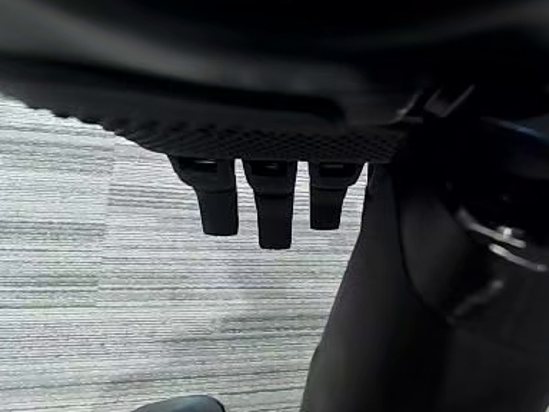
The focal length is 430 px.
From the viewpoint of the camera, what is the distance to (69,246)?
2.032 ft

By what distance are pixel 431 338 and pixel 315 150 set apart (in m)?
0.040

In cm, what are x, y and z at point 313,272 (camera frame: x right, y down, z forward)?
(5.8, 9.8, 62.6)

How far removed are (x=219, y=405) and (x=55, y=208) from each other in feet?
1.140

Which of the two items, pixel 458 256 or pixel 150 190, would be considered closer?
pixel 458 256

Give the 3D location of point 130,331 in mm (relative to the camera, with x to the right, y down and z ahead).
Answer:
(-186, 165, 586)

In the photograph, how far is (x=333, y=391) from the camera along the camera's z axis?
0.092 meters

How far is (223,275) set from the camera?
2.023 ft

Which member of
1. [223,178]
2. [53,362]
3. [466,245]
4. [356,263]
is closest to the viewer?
[466,245]

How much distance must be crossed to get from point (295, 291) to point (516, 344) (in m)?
0.559

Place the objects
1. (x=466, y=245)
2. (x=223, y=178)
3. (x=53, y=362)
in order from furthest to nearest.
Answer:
(x=53, y=362), (x=223, y=178), (x=466, y=245)

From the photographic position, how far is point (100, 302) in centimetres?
59.6

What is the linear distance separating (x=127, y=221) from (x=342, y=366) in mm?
587

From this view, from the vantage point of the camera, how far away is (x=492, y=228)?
64mm

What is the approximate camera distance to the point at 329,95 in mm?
65

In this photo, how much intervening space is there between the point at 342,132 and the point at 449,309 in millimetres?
35

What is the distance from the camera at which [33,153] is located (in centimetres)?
66.1

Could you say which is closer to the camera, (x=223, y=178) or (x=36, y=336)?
(x=223, y=178)

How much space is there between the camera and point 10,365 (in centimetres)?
56.7

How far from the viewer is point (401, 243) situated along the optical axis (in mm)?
74

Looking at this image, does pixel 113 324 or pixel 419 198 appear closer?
pixel 419 198

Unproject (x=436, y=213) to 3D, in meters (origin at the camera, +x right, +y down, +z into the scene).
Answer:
(0.026, 0.001, 0.067)

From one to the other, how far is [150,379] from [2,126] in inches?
16.24
